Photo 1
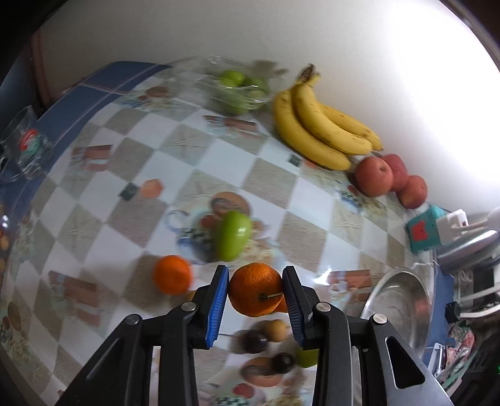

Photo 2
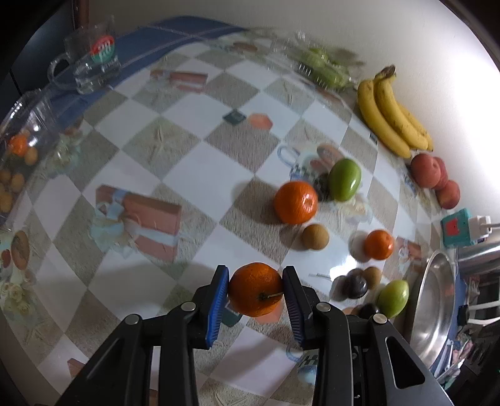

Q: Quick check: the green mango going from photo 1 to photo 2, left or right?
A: Right.
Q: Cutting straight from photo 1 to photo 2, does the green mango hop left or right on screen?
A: Right.
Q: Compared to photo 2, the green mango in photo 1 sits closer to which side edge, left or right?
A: Left.
